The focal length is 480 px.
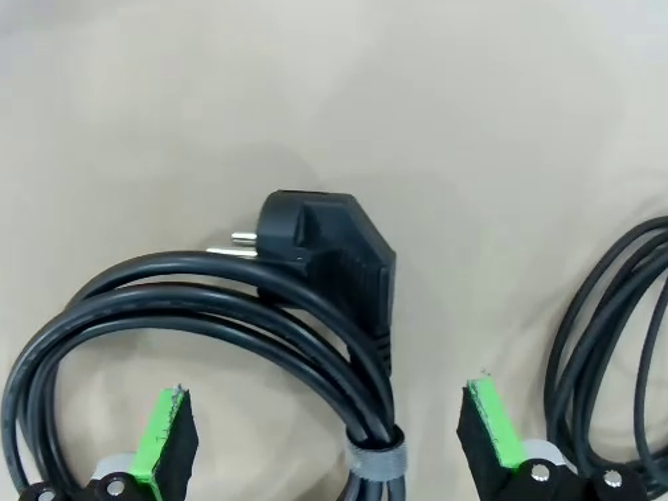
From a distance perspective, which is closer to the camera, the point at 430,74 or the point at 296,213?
the point at 296,213

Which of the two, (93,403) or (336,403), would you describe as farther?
(93,403)

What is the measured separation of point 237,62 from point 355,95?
42 millimetres

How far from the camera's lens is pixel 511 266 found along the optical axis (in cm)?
17.4

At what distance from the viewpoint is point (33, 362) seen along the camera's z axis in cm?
13.8

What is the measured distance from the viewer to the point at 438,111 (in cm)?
16.3

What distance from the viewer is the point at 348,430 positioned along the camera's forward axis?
0.463 feet

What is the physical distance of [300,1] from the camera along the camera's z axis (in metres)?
0.152

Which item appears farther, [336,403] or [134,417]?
[134,417]

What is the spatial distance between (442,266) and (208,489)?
12.9 centimetres

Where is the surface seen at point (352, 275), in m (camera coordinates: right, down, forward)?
(0.005, 0.007, 0.135)

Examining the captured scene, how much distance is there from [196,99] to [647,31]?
0.193m

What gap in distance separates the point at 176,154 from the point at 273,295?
0.060m

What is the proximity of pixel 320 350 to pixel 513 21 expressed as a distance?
13.9cm

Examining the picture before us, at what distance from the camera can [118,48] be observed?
0.482 ft

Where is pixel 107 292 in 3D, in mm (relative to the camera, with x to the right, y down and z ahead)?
(-68, 12, 133)

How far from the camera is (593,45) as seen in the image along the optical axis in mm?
165

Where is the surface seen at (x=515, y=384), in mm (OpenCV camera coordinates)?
(74, 54, 182)

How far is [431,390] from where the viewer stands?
0.178 meters

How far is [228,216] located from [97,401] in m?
0.089

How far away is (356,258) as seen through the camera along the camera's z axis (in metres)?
0.133
